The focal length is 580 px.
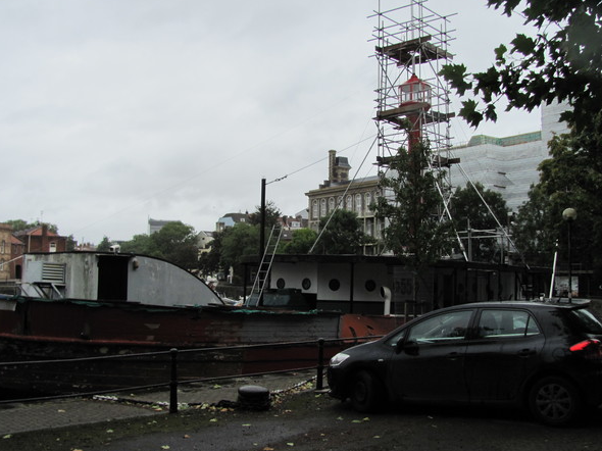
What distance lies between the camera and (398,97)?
106 ft

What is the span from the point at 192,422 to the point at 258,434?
1088 mm

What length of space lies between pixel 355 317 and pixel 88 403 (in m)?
7.93

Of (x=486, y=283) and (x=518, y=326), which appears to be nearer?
(x=518, y=326)

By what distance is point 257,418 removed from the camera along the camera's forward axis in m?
7.96

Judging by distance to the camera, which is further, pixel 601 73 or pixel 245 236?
pixel 245 236

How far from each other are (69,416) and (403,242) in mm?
11397

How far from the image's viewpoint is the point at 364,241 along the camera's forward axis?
51879 mm

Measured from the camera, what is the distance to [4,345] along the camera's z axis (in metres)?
12.2

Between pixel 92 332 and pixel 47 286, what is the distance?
2.64 meters

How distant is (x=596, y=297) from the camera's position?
49150mm

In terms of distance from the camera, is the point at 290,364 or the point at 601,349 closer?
the point at 601,349

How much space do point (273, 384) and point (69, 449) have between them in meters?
5.81

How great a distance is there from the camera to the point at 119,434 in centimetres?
704

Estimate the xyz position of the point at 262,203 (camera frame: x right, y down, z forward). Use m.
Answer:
(-2.01, -1.15, 30.57)

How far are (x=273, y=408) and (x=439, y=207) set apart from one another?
1463 centimetres

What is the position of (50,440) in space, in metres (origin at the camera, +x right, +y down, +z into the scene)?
(-2.88, 2.47, 6.66)

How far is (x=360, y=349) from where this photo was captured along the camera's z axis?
8.36 m

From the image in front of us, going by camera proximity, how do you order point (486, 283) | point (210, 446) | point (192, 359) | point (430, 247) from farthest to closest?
1. point (486, 283)
2. point (430, 247)
3. point (192, 359)
4. point (210, 446)

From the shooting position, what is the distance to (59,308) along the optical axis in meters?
12.3

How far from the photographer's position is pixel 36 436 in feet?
22.4

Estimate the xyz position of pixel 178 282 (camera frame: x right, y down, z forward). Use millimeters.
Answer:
(-3412, 1572, 16110)

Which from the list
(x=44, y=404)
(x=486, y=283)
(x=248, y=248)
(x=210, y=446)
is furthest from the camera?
(x=248, y=248)
